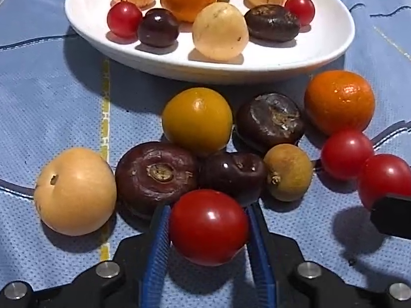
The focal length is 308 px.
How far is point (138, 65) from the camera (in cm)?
18.4
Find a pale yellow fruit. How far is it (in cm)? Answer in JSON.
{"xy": [76, 191], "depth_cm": 12.0}
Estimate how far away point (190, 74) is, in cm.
17.9
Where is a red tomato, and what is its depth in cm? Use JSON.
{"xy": [210, 226], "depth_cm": 10.4}
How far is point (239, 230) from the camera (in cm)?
10.7
